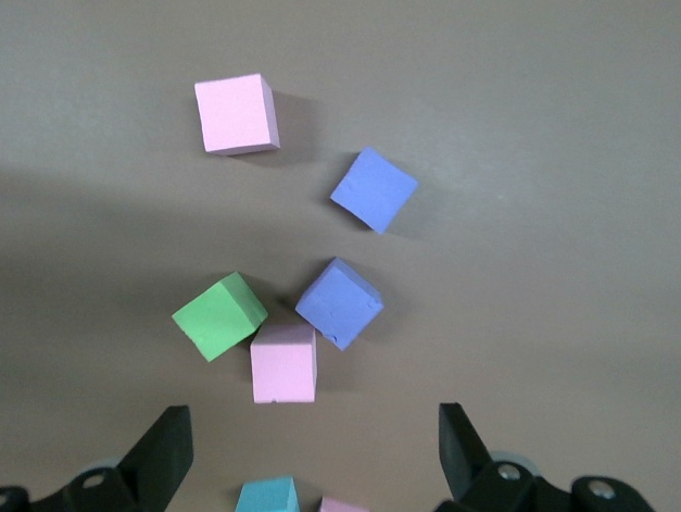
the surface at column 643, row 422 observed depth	0.468 metres
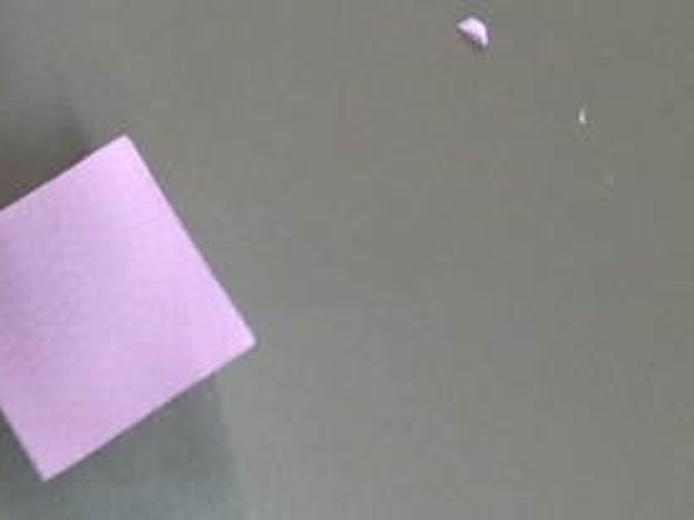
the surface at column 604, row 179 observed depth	0.341 metres
